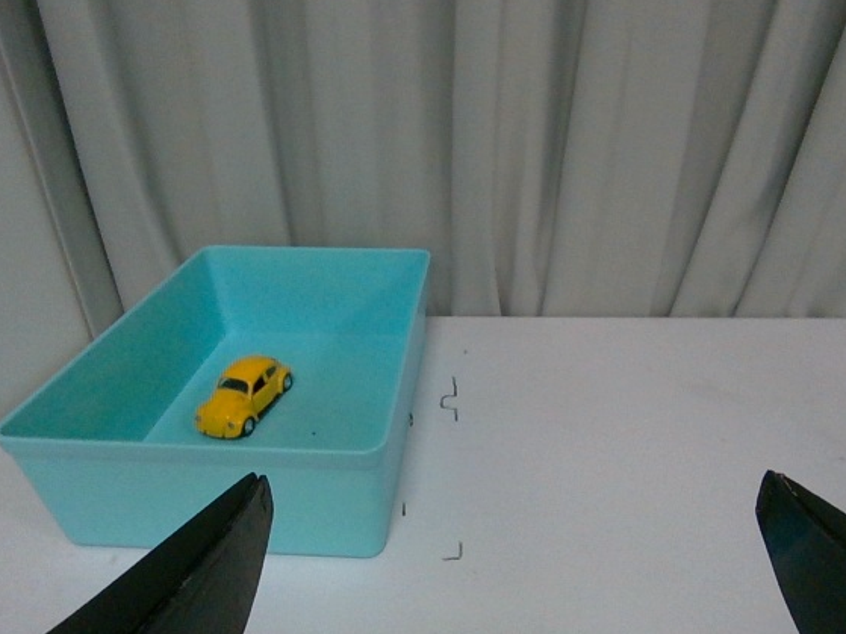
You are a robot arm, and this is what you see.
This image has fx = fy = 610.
range to the yellow toy car seen at column 255, row 382 from gripper tips ... 44.3 centimeters
